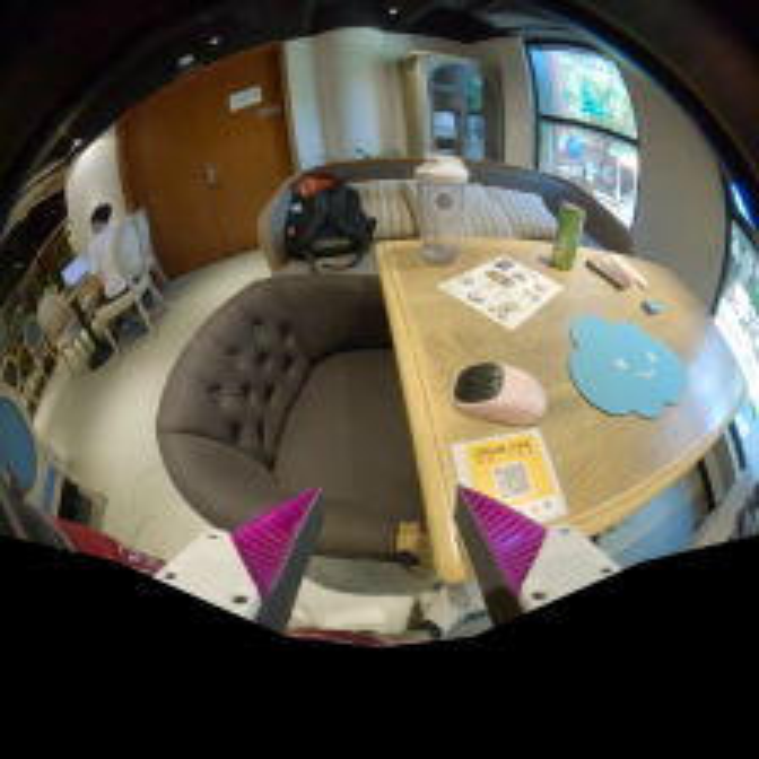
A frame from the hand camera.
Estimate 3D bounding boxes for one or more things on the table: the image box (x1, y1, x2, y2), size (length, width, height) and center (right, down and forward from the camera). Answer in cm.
- pink computer mouse: [454, 363, 546, 427], [10.3, 5.4, 3.7], [13.0, 1.8, 29.9] cm

